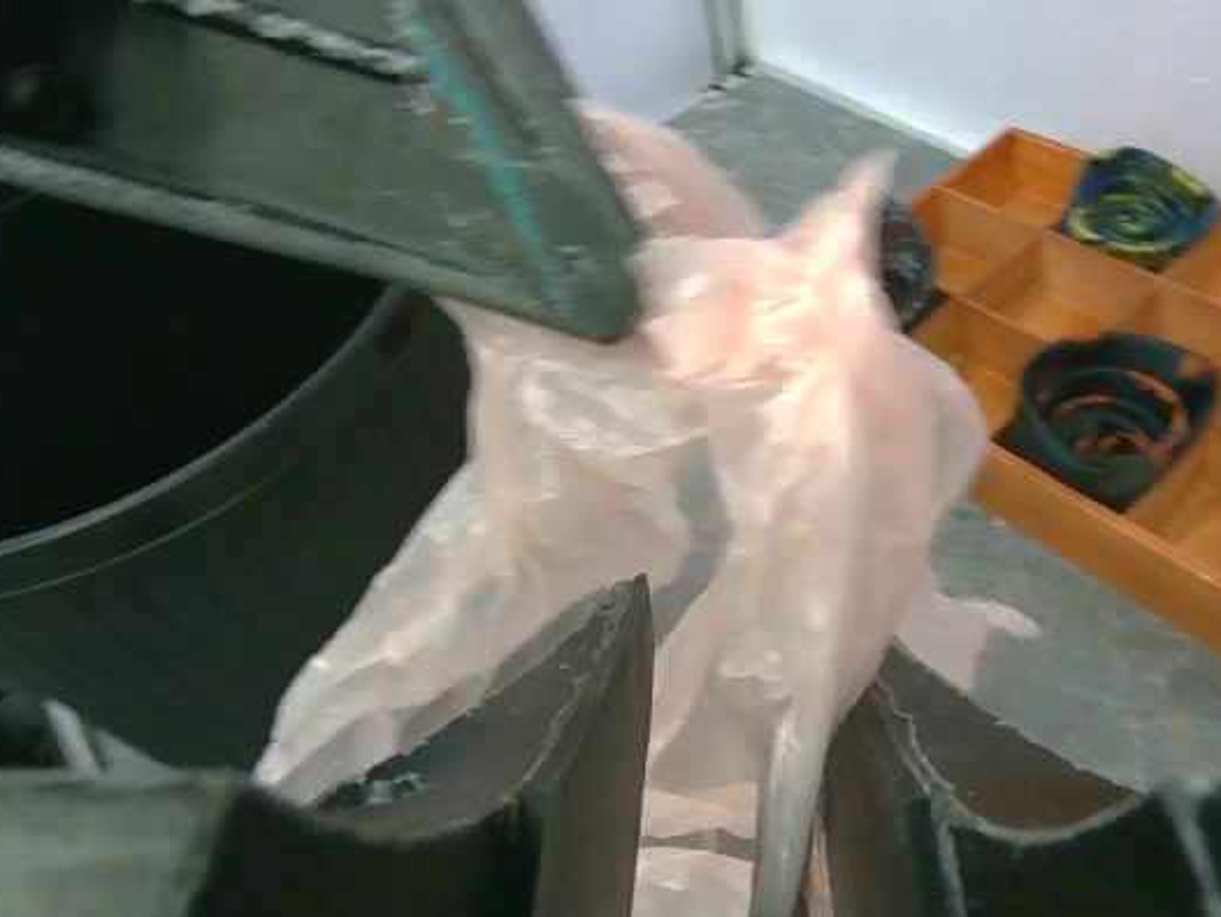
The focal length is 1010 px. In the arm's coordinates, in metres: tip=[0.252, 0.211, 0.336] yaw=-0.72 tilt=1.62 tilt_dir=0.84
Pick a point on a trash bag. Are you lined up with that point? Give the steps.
Trash bag: pixel (734, 458)
Where the gripper would land if lowered straight down: (729, 598)
Gap right in the image ≈ 0.006 m
Gap up in the image ≈ -0.010 m, after correcting for the viewing angle (in raw pixels, the point is above the landing spot)
Image right, in the arm's axes = (cos(yaw), sin(yaw)) = (cos(-0.72), sin(-0.72)) = (0.752, -0.659)
Image up, in the arm's axes = (-sin(yaw), cos(yaw)) = (0.659, 0.752)
Move = gap right × image right + gap up × image up = 0.006 × (0.752, -0.659) + (-0.010) × (0.659, 0.752) = (-0.002, -0.011) m
Goal = tip + move = (0.252, 0.211) + (-0.002, -0.011) = (0.250, 0.200) m
Length of the move = √((-0.002)² + (-0.011)²) = 0.011 m
Lined up (within 0.02 m)? 0.011 < 0.02, so yes
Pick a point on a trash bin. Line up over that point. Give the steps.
Trash bin: pixel (112, 419)
Where the gripper would land if lowered straight down: (729, 598)
Gap right in the image ≈ -0.299 m
Gap up in the image ≈ 0.231 m
Image right, in the arm's axes = (cos(yaw), sin(yaw)) = (cos(-0.72), sin(-0.72)) = (0.752, -0.659)
Image up, in the arm's axes = (-sin(yaw), cos(yaw)) = (0.659, 0.752)
Move = gap right × image right + gap up × image up = -0.299 × (0.752, -0.659) + 0.231 × (0.659, 0.752) = (-0.073, 0.371) m
Goal = tip + move = (0.252, 0.211) + (-0.073, 0.371) = (0.179, 0.582) m
Length of the move = √((-0.073)² + 0.371²) = 0.378 m
Lined up before the move (within 0.02 m)? 0.378 ≥ 0.02, so no
